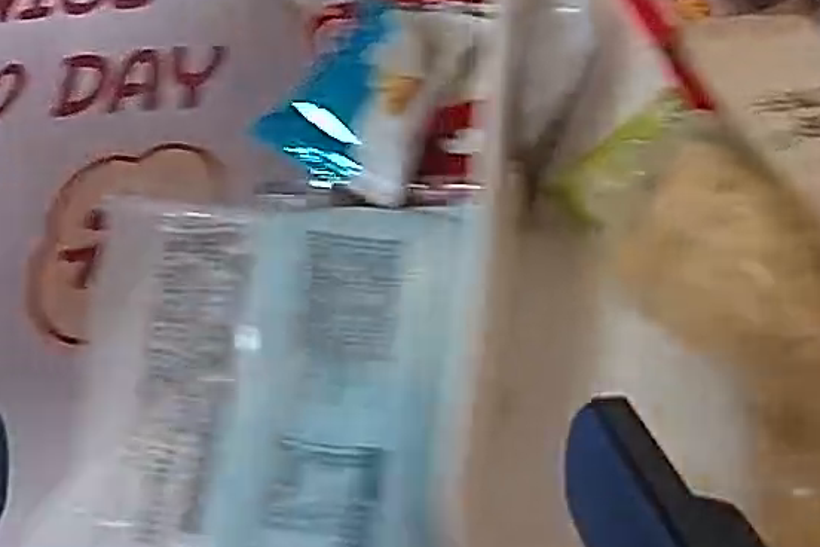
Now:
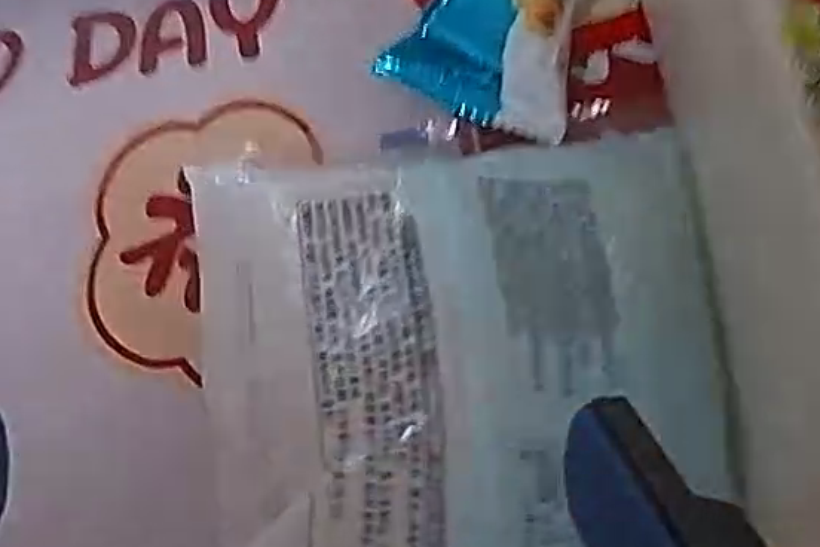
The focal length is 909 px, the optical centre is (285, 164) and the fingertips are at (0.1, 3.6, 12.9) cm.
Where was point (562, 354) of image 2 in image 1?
[336, 375]
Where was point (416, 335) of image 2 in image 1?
[224, 344]
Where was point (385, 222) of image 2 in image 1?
[229, 255]
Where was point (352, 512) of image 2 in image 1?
[145, 469]
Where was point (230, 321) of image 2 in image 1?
[105, 316]
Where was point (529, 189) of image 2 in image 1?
[352, 243]
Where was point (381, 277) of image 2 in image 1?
[212, 297]
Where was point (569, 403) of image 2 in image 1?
[336, 413]
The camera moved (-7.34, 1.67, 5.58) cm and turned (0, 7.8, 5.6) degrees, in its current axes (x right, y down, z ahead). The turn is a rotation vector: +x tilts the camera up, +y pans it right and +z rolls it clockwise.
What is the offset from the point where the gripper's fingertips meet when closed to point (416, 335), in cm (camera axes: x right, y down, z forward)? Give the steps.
In image 1: (224, 344)
Lens distortion: small
With the camera's turn undone = (224, 344) rotated by (0, -7.8, -5.6) degrees = (116, 358)
Shift in x = 116 − 416 = -300 px
Pixels from centre = 116 − 285 = -169 px
Depth = (focal length × move right − pixels from centre × move ahead) / shift = (909 × (-7.34) − (-169) × 5.58) / (-300) = (-6672.06 − (-943.02)) / (-300) = -5729.04 / (-300) = 19.1 cm
Right of the camera = (x − centre x) × depth / focal length = (416 − 285) × 19.1 / 909 = 2.8 cm
Down from the camera = (y − centre y) × depth / focal length = (335 − 164) × 19.1 / 909 = 3.6 cm
Offset = (right, down, depth) − fingertips = (2.8, 3.6, 19.1) − (0.1, 3.6, 12.9) = (2.7, 0.0, 6.2) cm
Between the fingers? no
